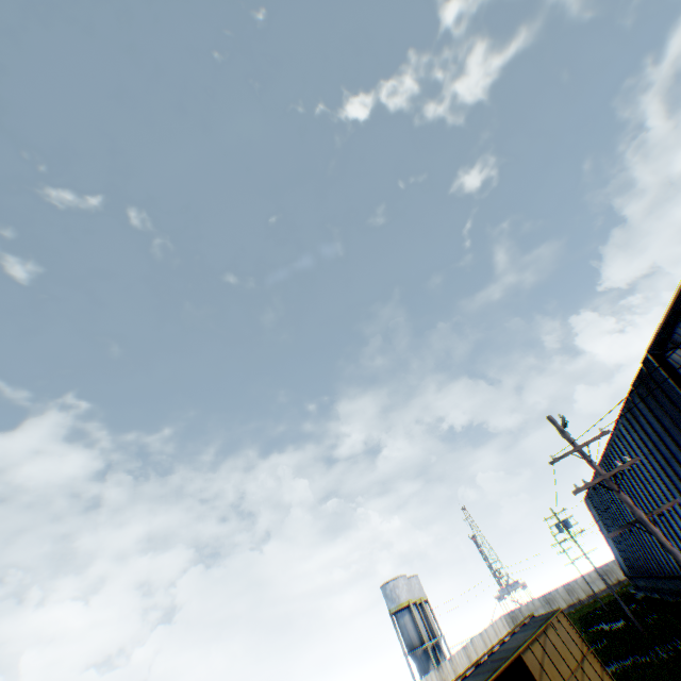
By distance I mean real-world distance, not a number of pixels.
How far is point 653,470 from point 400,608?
3768 cm

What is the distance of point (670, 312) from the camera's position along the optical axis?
60.3 ft

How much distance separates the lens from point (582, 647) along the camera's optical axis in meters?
15.8

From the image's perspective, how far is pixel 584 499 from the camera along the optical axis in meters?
51.3

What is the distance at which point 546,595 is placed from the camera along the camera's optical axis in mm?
61500

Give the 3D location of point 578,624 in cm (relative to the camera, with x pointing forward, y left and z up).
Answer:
(4291, -2997, -3573)

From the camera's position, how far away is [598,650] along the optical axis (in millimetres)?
27453

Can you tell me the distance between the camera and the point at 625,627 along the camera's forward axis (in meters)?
30.5

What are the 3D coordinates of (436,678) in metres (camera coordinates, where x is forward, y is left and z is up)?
(25.97, -7.34, -25.77)

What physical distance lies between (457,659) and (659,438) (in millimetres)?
27629

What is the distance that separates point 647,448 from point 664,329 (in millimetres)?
9242

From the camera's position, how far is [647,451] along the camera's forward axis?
2264cm

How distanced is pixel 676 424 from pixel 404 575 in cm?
4314

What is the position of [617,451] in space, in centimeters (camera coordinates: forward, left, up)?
(2825, -2300, -923)

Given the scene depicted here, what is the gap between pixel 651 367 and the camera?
1777cm

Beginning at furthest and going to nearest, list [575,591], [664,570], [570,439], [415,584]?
[575,591]
[415,584]
[664,570]
[570,439]

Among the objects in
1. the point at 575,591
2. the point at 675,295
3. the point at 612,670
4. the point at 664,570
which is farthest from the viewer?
the point at 575,591

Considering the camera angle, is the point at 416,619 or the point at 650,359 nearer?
the point at 650,359

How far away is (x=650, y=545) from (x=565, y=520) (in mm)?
7621

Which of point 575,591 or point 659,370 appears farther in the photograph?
point 575,591

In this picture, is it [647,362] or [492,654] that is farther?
[647,362]

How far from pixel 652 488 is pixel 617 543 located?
26.1 metres

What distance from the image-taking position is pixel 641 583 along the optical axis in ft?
133
